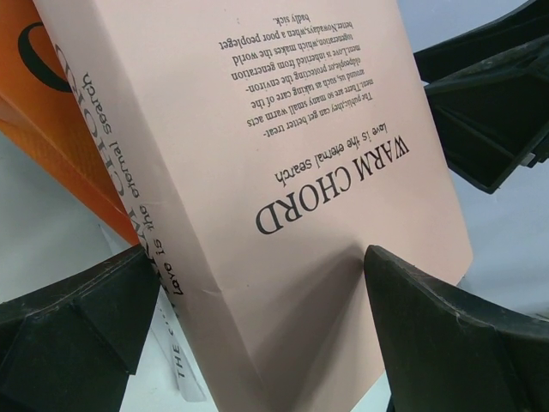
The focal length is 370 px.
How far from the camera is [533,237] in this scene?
671 mm

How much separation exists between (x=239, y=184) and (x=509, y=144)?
5.97 inches

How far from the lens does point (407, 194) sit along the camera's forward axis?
0.177 meters

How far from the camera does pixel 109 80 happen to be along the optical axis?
0.340ft

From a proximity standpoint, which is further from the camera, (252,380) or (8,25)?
(8,25)

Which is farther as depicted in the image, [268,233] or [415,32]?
[415,32]

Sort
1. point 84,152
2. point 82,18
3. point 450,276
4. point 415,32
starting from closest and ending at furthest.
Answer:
point 82,18 < point 84,152 < point 450,276 < point 415,32

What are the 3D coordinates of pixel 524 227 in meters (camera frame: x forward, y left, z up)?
(0.666, -0.451, -0.038)

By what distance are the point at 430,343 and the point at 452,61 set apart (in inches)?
9.76

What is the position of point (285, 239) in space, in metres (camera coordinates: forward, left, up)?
(0.128, -0.004, -0.012)

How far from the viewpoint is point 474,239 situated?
0.732 metres

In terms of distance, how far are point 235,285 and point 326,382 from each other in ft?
0.171

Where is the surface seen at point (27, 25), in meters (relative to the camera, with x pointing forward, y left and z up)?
(0.153, 0.102, 0.075)

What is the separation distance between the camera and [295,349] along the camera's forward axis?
0.411ft

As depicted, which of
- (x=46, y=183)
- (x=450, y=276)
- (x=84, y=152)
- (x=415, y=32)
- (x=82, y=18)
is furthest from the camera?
(x=415, y=32)

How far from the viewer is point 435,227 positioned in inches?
7.37

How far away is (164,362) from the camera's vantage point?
27.7 centimetres

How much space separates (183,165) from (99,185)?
0.246ft

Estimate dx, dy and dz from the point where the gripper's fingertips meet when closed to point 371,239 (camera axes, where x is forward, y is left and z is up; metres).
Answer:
(0.006, -0.046, 0.004)

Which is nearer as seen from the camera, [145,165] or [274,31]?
[145,165]

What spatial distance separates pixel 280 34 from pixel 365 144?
0.057 metres

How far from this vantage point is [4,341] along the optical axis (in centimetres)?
6.4

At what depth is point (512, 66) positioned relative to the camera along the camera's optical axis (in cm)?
17.3

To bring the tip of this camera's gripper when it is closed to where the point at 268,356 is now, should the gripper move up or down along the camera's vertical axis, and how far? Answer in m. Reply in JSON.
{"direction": "down", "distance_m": 0.030}

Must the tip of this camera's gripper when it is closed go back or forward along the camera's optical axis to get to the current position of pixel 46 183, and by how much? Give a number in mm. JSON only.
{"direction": "forward", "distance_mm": 91}

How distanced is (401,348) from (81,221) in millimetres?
225

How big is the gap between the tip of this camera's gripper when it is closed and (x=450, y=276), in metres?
0.106
